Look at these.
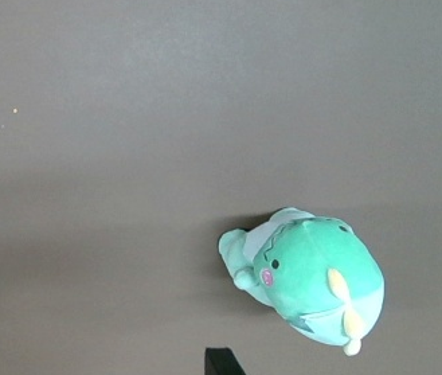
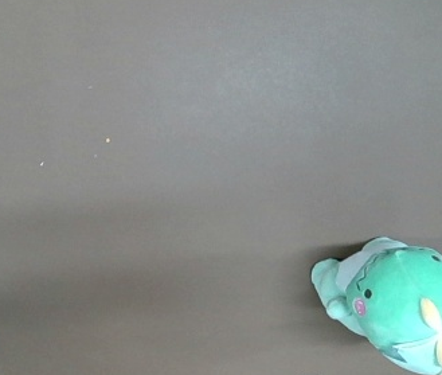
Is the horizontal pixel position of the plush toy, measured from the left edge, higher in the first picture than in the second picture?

no

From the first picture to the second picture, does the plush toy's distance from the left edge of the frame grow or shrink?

grow

